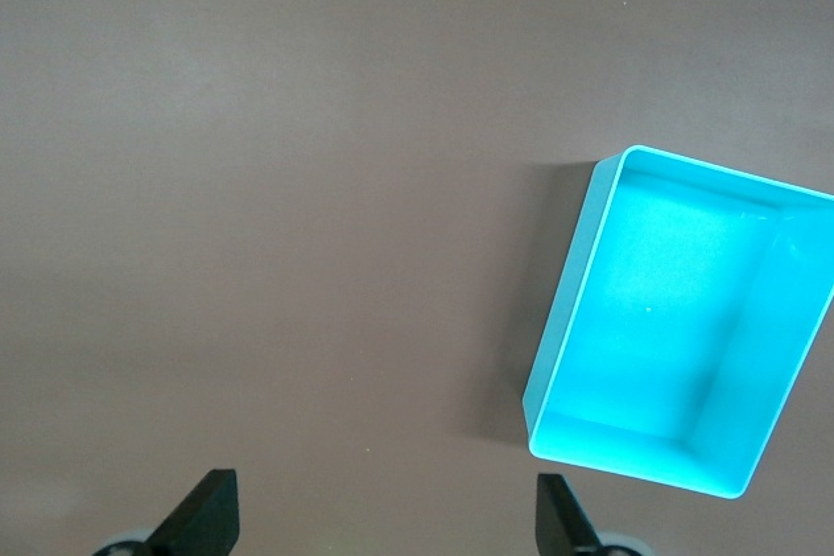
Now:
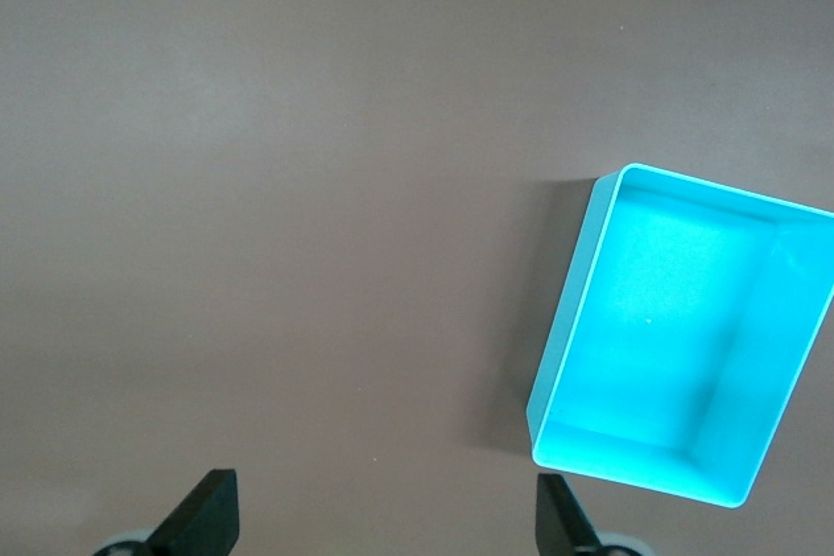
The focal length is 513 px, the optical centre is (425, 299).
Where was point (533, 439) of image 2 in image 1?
[530, 429]
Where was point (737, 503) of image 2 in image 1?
[735, 494]
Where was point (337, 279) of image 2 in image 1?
[328, 265]
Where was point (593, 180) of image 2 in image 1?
[593, 163]
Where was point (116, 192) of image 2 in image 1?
[97, 174]
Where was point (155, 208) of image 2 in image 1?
[138, 191]
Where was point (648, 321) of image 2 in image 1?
[648, 309]
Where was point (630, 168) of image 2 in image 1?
[632, 150]
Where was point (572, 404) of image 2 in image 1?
[569, 394]
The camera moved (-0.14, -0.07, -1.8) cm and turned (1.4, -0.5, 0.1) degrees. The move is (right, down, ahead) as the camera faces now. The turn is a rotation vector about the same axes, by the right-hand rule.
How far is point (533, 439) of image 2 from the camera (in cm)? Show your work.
Match in image 1: (530, 429)
Lens distortion: small
Corrected for the turn = (530, 429) rotated by (-1.4, 0.5, -0.1) degrees = (536, 442)
Shift in x = 536 - 533 = 3 px, too small to triangulate
Estimated depth ~ 54.1 cm
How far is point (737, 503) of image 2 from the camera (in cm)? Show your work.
Match in image 1: (735, 494)
Lens distortion: small
Corrected for the turn = (735, 494) rotated by (-1.4, 0.5, -0.1) degrees = (745, 509)
Shift in x = 745 - 737 = 8 px, too small to triangulate
Estimated depth ~ 53.2 cm
